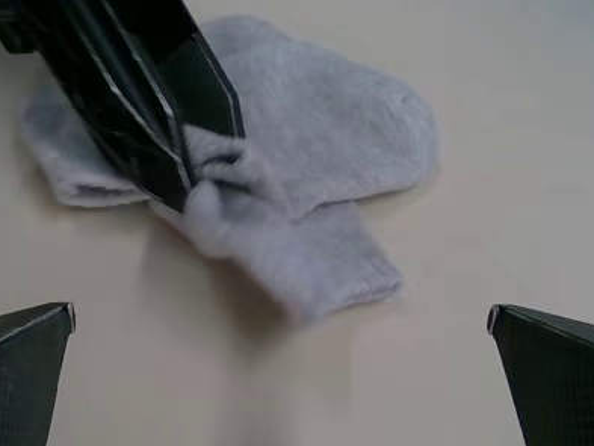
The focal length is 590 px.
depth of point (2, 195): 17.7 cm
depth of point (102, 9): 17.6 cm
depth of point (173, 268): 17.8 cm
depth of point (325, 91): 25.4 cm
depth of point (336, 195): 21.6 cm
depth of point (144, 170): 17.2 cm
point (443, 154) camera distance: 27.7 cm
